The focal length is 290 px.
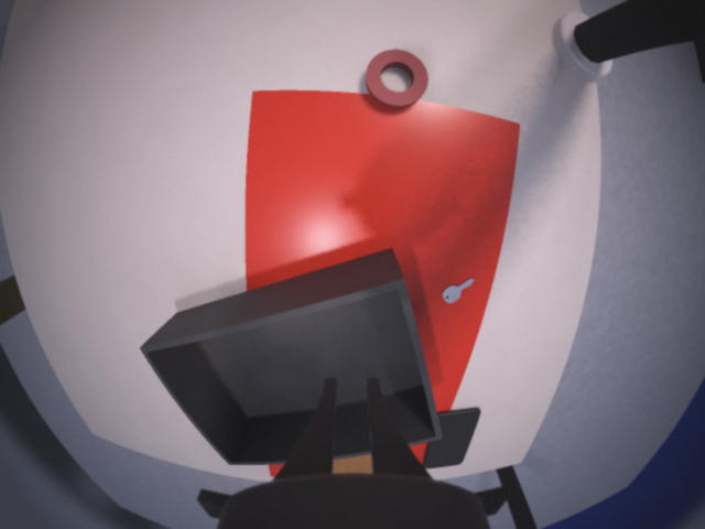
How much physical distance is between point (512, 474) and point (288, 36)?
2.024 metres

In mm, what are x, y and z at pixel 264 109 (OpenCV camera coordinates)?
(-90, -159, 265)

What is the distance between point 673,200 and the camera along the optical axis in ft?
3.320

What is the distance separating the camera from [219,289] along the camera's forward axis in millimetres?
332

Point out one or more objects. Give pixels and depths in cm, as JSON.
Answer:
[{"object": "phone", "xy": [454, 438], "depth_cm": 40.0}, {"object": "bin", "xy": [293, 359], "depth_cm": 35.8}, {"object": "key", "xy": [455, 291], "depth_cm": 32.1}]

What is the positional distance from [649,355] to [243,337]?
8.997 ft

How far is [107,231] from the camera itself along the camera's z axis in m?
0.311

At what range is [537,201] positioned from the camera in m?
0.287

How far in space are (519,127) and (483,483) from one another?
8.628 ft

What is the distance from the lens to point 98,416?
460 mm

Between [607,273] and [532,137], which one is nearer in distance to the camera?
[532,137]

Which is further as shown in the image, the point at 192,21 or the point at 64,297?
the point at 64,297

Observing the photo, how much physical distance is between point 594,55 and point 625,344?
2098 millimetres

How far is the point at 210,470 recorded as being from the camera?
0.478 metres

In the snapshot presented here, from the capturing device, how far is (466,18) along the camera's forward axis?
22.3cm

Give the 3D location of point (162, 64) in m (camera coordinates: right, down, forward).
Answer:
(-0.227, -0.238, 0.242)

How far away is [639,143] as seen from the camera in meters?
0.941

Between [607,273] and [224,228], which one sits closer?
[224,228]
